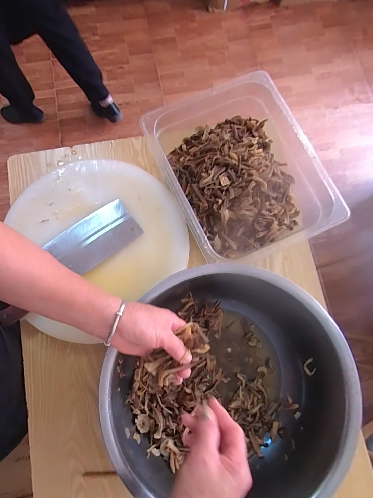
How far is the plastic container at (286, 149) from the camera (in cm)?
47.1
